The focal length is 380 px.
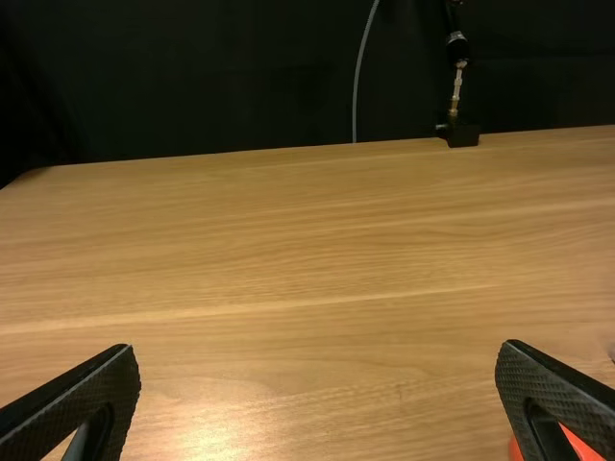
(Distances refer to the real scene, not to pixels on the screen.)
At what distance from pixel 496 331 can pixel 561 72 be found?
613 millimetres

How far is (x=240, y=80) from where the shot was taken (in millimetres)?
627

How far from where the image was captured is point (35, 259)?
377 millimetres

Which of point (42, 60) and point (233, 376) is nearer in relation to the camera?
point (233, 376)

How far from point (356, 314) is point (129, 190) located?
36.3 cm

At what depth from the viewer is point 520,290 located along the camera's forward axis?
0.311 meters

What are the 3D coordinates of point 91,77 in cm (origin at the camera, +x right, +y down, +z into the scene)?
(-35.5, -24.6, 60.4)

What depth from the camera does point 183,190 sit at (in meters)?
0.491

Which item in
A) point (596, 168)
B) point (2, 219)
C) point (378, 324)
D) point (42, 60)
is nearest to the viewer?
point (378, 324)

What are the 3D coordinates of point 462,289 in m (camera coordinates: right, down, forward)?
(0.128, 0.051, 0.316)

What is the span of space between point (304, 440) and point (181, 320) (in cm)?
13.9

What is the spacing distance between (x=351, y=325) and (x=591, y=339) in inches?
6.76

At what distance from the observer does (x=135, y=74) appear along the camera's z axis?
60.7cm

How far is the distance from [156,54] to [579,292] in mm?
642

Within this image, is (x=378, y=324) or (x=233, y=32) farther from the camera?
(x=233, y=32)

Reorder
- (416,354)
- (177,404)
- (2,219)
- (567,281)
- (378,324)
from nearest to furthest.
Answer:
(177,404), (416,354), (378,324), (567,281), (2,219)

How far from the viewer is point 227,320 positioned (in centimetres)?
29.9

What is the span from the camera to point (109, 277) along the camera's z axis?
35.0 centimetres

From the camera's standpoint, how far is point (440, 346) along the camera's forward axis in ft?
0.880

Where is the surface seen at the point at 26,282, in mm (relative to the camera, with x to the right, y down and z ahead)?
(-266, 51, 348)

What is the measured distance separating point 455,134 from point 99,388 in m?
0.584

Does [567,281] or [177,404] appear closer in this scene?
[177,404]

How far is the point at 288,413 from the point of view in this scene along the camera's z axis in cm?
23.1
